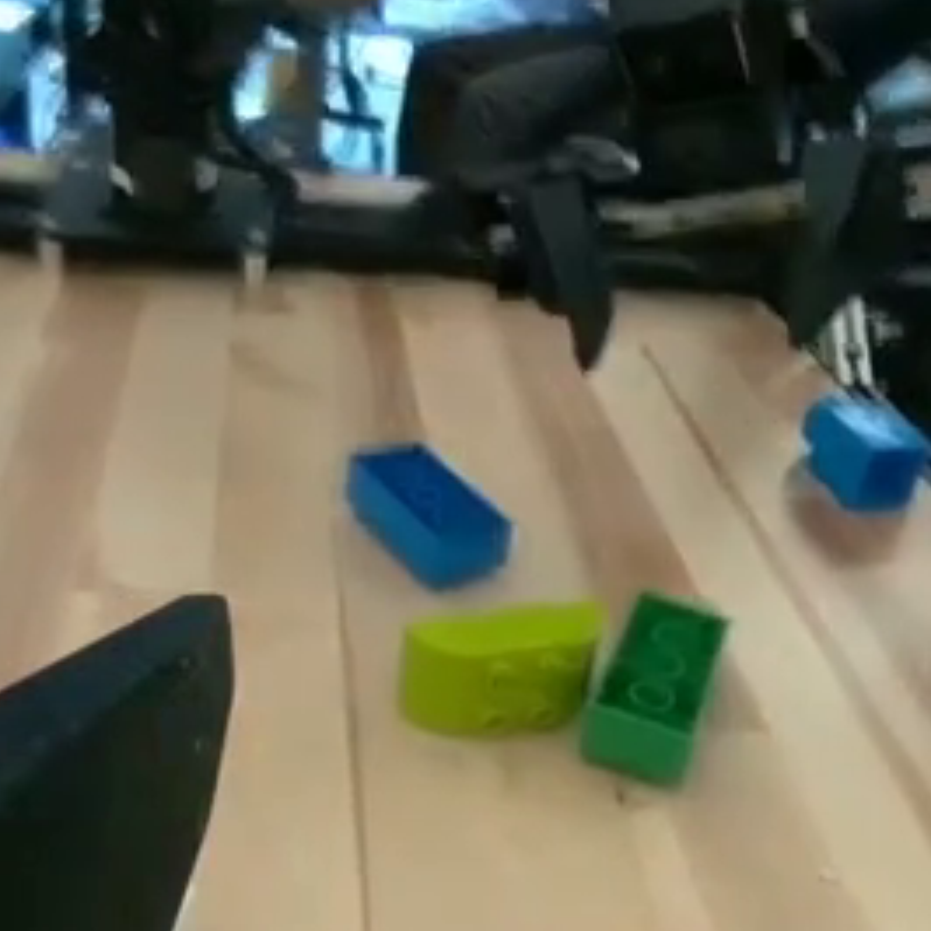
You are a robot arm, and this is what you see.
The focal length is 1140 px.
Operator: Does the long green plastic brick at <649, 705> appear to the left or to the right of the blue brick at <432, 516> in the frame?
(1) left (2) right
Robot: (2)
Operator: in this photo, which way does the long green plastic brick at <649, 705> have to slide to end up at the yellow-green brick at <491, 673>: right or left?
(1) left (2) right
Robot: (1)
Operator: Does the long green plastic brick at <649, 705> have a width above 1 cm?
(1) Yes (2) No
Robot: (1)
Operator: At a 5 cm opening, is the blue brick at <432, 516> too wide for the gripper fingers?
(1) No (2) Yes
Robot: (1)
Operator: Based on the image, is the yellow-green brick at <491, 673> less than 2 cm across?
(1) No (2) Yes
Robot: (1)
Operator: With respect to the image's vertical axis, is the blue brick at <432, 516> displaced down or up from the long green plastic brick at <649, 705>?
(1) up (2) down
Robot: (1)
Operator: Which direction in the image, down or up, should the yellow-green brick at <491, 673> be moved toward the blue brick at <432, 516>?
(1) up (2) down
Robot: (1)
